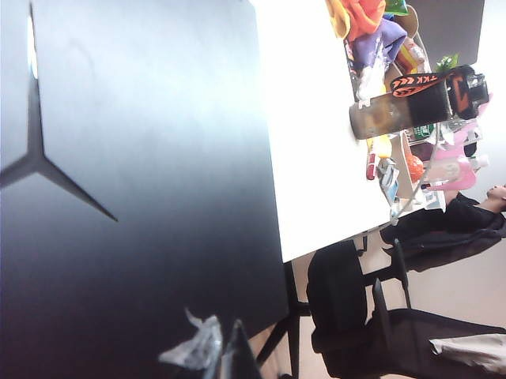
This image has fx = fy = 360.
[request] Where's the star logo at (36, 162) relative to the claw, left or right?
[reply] Left.
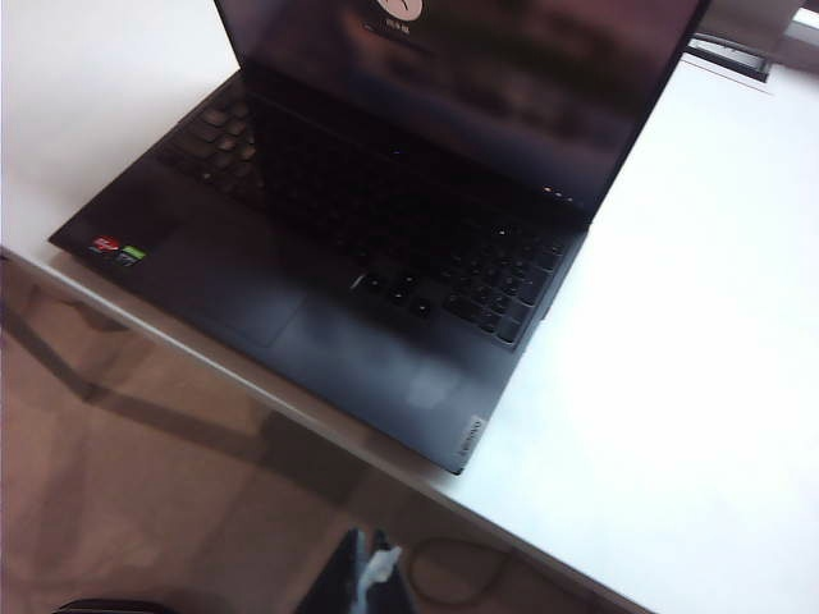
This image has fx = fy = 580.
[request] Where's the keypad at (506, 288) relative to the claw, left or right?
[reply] Right.
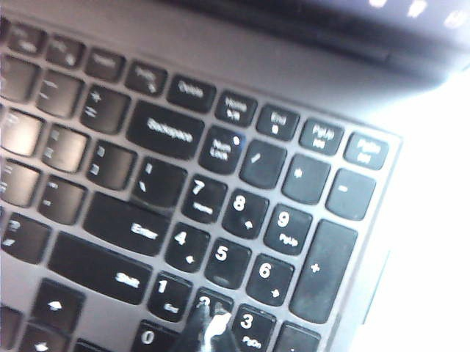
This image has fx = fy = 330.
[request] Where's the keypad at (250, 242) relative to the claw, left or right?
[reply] Right.
